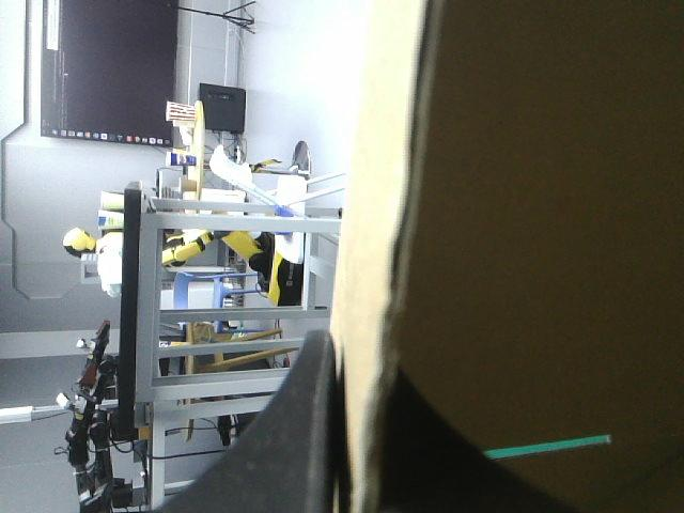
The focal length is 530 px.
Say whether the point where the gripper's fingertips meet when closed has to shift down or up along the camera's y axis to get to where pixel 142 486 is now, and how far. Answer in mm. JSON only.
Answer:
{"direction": "down", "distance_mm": 1022}

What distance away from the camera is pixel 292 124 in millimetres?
3863

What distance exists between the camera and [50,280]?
5.342m

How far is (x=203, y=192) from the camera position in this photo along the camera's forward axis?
3436 mm

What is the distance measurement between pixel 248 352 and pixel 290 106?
5.909ft

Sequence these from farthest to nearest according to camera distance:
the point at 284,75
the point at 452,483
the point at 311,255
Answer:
the point at 284,75 > the point at 311,255 > the point at 452,483

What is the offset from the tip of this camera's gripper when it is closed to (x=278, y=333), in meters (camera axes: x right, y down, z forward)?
(-0.408, 0.677, 3.471)

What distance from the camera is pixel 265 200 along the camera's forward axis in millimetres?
2444

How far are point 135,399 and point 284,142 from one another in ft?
8.514

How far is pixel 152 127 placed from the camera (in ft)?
17.100

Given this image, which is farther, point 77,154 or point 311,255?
point 77,154

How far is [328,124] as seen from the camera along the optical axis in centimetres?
316.8

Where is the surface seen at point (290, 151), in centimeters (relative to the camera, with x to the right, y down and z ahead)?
(-35.4, -58.1, 389.2)

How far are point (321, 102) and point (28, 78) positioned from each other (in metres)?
3.140

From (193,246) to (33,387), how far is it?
2424mm

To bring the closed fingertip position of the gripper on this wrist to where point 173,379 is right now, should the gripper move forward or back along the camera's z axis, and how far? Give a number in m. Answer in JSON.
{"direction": "forward", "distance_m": 1.777}

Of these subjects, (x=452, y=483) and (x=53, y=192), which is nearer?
(x=452, y=483)

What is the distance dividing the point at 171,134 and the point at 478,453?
5.551 m

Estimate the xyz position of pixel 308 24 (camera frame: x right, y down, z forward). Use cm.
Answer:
(-20.2, -139.7, 359.7)

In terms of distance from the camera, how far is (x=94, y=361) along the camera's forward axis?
2.148m

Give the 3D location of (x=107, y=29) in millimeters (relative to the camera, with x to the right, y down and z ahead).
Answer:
(-2114, -1841, 4893)

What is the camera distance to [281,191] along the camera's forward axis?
2.461m

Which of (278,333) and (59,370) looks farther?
(59,370)

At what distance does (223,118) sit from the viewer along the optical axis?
5355 millimetres

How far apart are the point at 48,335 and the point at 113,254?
3.742m

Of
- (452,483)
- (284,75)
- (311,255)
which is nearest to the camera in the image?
(452,483)

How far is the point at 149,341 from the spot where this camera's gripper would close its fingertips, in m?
1.750
